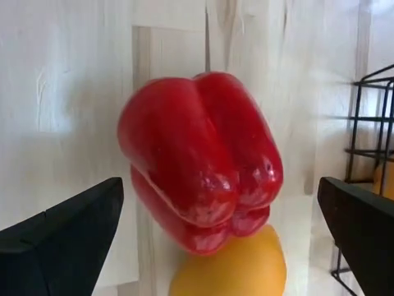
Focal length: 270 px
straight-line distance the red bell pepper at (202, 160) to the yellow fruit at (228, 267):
6.9 centimeters
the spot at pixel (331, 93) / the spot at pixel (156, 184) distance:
15.7 centimeters
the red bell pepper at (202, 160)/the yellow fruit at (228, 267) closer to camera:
The red bell pepper
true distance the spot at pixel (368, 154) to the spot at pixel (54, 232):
21.8 centimeters
